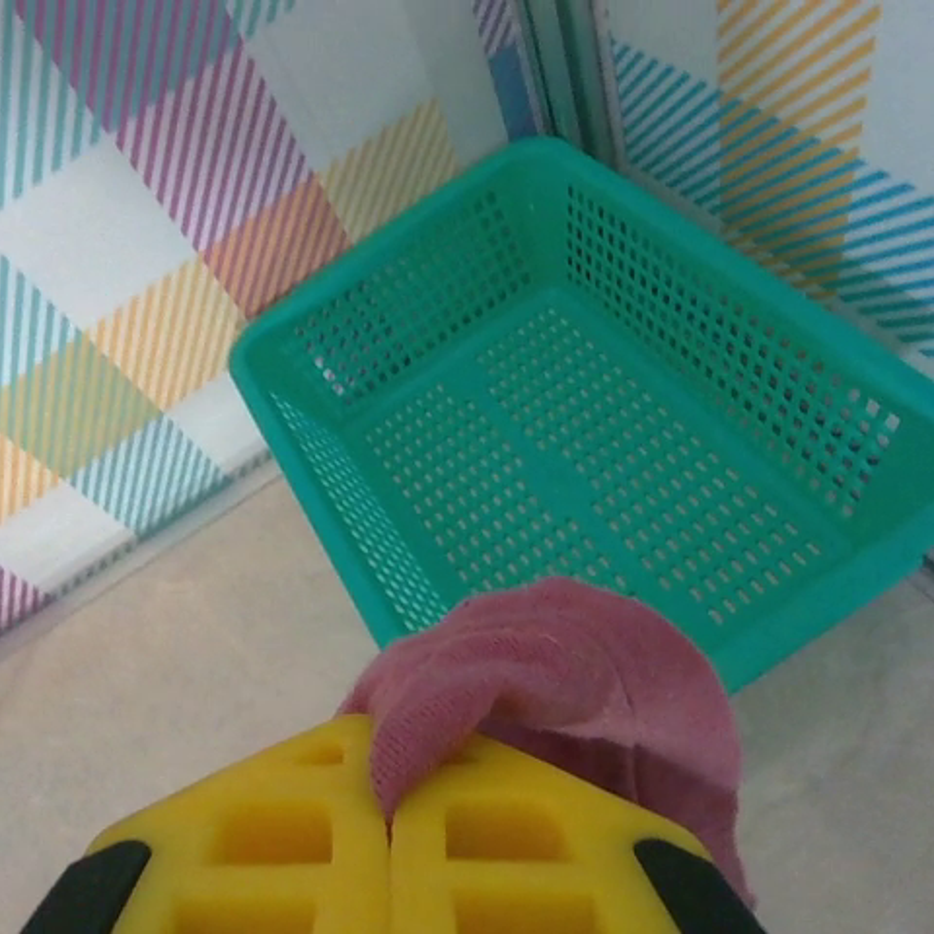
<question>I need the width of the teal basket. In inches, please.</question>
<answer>The teal basket: about 10.3 inches.</answer>
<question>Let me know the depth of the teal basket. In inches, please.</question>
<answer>Roughly 14.1 inches from the viewpoint.</answer>
